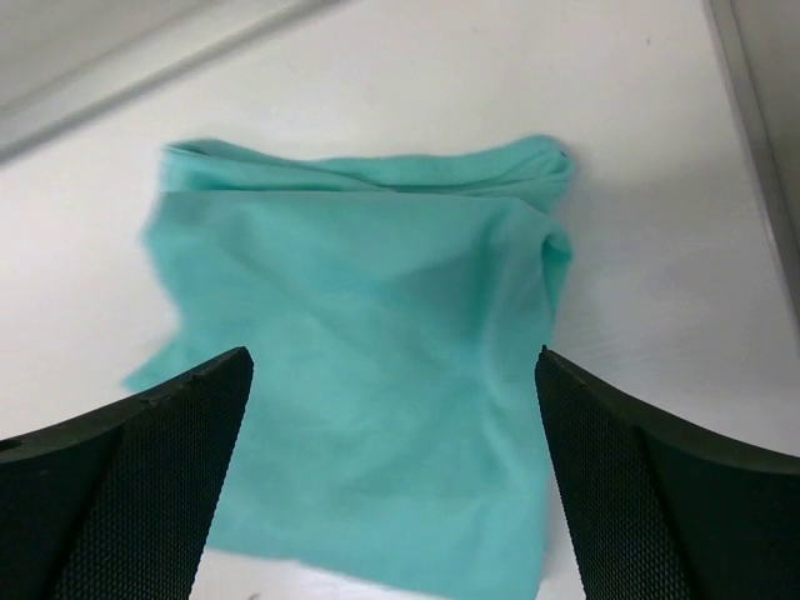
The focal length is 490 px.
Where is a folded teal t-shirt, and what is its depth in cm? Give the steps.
Pixel: (375, 375)
Opposite edges: (325, 567), (362, 159)
Apparent span = √((362 - 325)² + (567 - 159)²) = 410 px
True span ≈ 22.2 cm
Depth = focal length · true span / apparent span = 490 · 22.2 / 410 = 26.5 cm
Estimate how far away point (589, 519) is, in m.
0.105
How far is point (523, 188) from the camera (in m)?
0.222
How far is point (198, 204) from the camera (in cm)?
25.4
